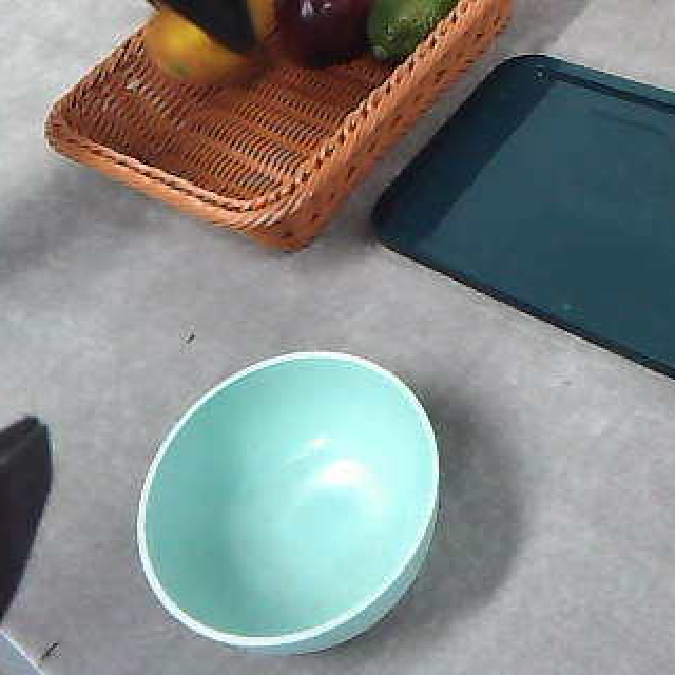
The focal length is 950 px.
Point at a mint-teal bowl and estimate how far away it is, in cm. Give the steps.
Position in the image: (290, 492)
Edge pixels: (287, 355), (287, 650)
Span in the image = 650 - 355 = 295 px
Actual span ≈ 12.0 cm
Distance from the camera = focal length · actual span / span in the image = 950 · 12.0 / 295 = 38.6 cm
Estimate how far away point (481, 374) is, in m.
0.44
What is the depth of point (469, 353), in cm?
45.4
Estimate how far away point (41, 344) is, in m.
0.52
